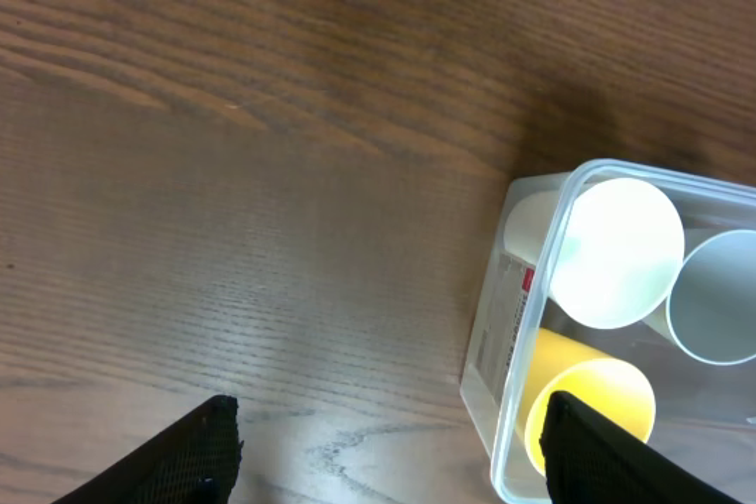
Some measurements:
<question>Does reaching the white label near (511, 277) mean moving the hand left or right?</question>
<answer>Right.</answer>
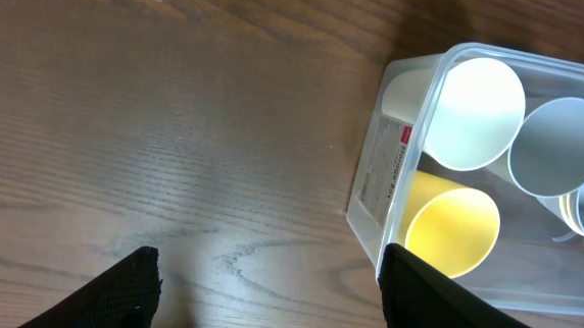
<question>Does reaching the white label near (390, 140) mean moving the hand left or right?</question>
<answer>Right.</answer>
